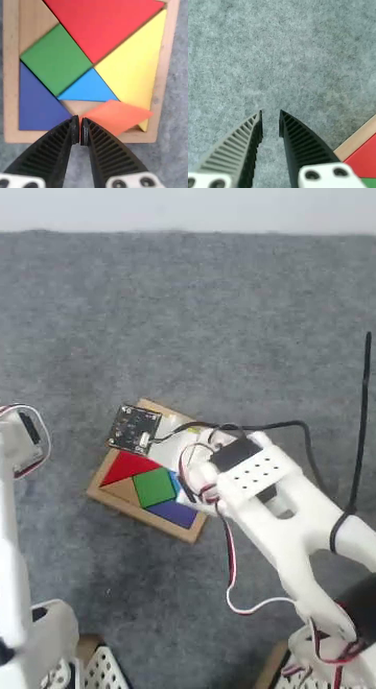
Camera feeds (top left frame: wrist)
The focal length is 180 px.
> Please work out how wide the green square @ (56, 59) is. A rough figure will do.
~3 cm
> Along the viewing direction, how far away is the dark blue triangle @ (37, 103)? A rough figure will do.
~13 cm
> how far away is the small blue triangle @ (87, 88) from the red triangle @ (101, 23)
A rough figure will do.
~5 cm
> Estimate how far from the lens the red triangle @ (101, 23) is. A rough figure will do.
~12 cm
